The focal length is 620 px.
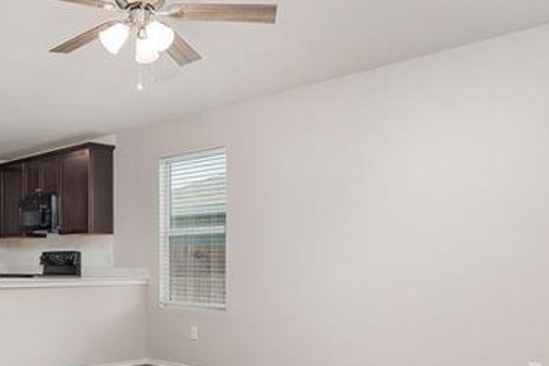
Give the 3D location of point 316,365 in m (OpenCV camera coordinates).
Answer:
(0.31, 1.43, 4.80)

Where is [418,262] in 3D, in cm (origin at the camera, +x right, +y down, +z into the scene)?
(94, 56, 439)

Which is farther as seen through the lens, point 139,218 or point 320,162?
point 139,218

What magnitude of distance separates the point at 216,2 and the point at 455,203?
2.04m

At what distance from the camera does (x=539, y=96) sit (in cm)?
404

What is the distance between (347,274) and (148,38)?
8.29ft

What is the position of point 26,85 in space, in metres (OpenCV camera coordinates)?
(-1.92, -0.74, 4.65)

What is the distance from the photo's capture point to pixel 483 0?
363 cm

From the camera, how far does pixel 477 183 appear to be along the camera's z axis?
13.8 ft

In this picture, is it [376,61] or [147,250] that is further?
[147,250]

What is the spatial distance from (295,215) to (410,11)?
1.91m

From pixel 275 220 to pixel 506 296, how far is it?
6.11 feet

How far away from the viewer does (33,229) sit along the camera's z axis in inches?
269

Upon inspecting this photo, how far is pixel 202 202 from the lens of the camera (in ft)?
19.1

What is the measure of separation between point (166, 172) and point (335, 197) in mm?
1999

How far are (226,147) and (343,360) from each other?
213cm

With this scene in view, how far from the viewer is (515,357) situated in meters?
3.94

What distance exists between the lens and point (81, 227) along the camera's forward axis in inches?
255

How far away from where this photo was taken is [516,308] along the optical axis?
3.97 metres

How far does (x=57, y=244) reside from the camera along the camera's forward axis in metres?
7.25
